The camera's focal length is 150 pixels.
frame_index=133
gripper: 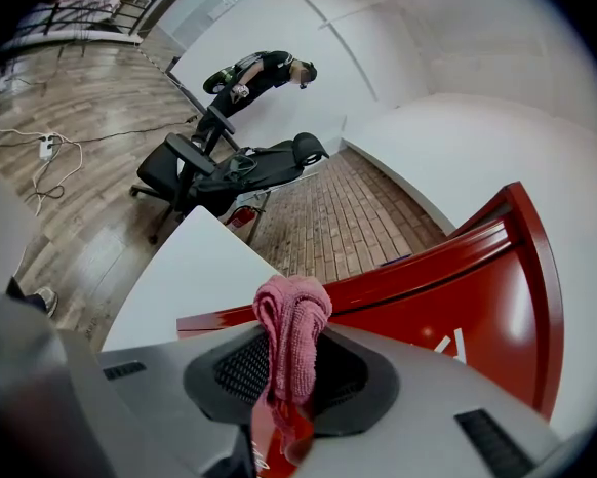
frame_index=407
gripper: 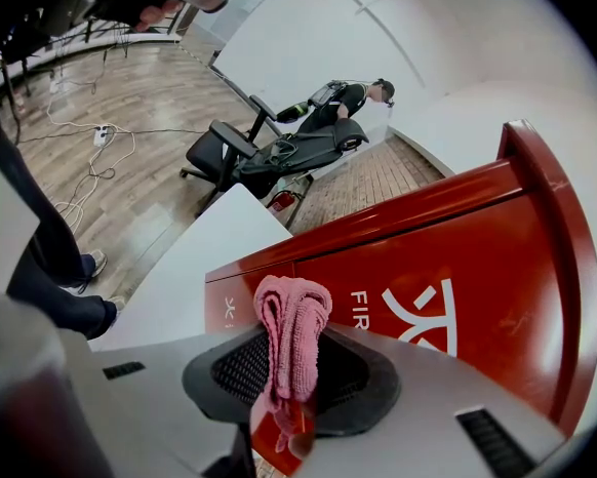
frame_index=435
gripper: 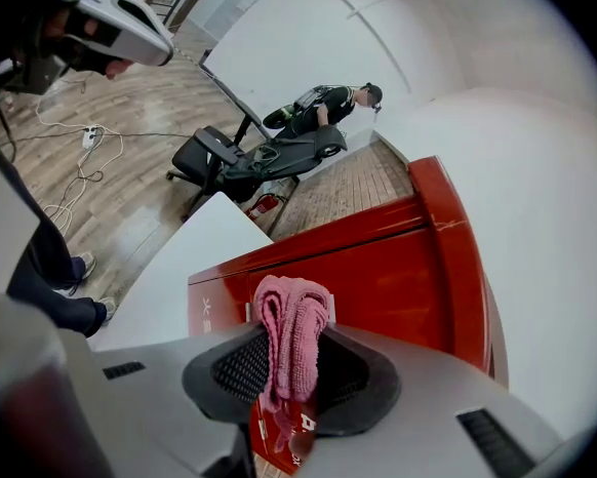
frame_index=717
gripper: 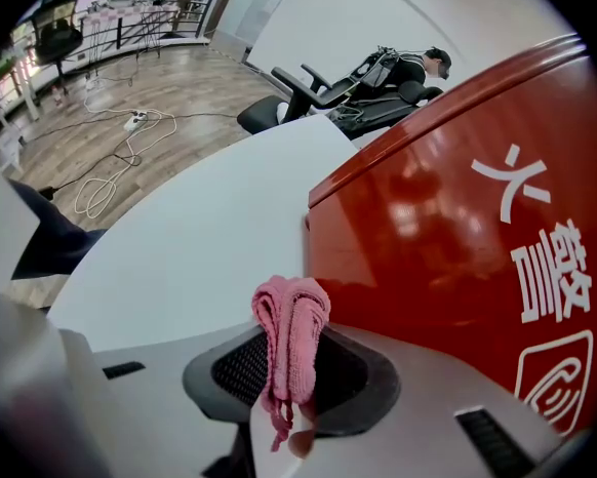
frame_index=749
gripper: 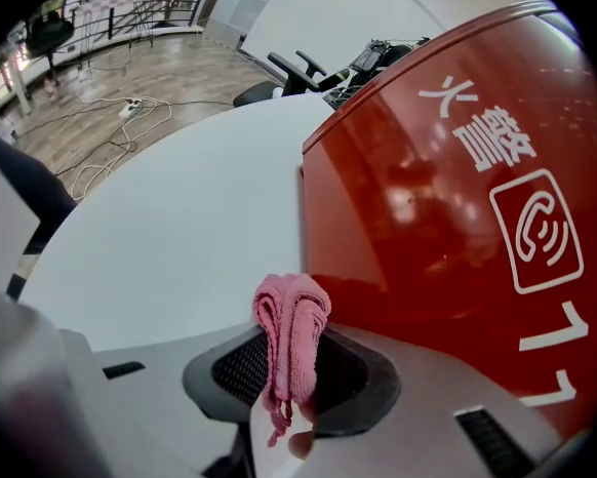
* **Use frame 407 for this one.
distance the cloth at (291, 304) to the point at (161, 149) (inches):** 64.7
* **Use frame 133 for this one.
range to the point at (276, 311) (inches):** 3.4
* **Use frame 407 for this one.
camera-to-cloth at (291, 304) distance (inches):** 3.3
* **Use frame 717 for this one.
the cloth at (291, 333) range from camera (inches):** 3.0
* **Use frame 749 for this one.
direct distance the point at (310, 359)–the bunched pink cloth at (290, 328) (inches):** 0.8
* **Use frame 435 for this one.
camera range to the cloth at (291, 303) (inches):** 3.3
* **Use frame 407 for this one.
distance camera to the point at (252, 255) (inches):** 8.0
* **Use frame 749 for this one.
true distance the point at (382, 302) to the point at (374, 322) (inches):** 0.5
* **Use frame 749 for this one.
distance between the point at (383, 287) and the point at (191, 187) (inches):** 6.4
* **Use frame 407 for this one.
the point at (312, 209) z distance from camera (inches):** 65.1
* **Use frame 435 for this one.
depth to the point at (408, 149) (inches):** 34.2
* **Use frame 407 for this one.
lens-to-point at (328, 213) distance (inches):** 52.2
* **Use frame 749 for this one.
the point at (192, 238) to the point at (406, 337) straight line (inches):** 6.0
